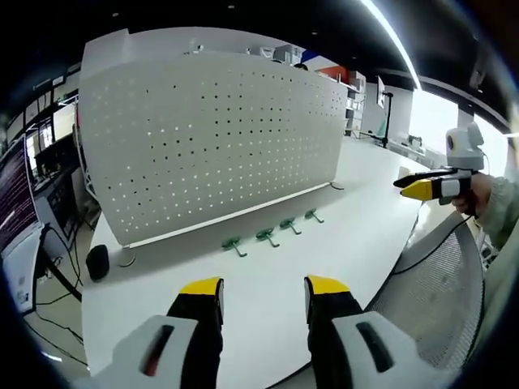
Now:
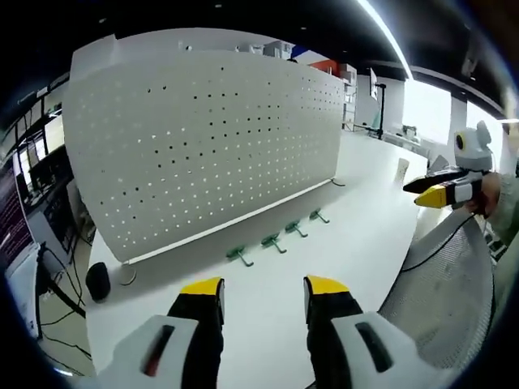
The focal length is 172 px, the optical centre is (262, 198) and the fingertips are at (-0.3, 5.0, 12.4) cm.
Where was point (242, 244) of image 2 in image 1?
[237, 235]
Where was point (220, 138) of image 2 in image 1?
[223, 136]
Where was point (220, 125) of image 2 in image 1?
[225, 124]
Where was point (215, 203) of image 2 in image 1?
[215, 196]
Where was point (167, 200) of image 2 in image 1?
[171, 190]
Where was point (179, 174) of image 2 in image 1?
[183, 167]
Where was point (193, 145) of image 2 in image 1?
[198, 141]
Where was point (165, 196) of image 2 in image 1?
[169, 186]
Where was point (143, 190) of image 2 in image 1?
[150, 178]
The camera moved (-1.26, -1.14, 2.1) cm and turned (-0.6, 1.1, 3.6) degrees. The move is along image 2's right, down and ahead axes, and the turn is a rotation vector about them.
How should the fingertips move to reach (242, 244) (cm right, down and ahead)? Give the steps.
In image 1: (237, 235)
Lens distortion: small
With the camera's turn undone = (237, 235) rotated by (0.6, -1.1, -3.6) degrees = (236, 235)
Disparity in y = 235 - 244 = -9 px, too small to triangulate
Depth by eye: about 34.4 cm
Right of the camera: about -4.1 cm
Down from the camera: about 9.5 cm
Offset = (right, down, depth) - fingertips = (-4.1, 9.5, 34.4) - (-0.3, 5.0, 12.4) = (-3.8, 4.5, 22.0) cm
Between the fingers? no
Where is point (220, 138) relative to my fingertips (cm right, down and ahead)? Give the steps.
In image 1: (223, 136)
Lens distortion: small
With the camera's turn undone = (223, 136) rotated by (0.6, -1.1, -3.6) degrees = (215, 136)
Disparity in x = 215 - 220 = -5 px, too small to triangulate
Depth by eye: about 29.3 cm
Right of the camera: about -7.7 cm
Down from the camera: about -10.9 cm
Offset = (right, down, depth) - fingertips = (-7.7, -10.9, 29.3) - (-0.3, 5.0, 12.4) = (-7.4, -15.9, 16.9) cm
Between the fingers? no
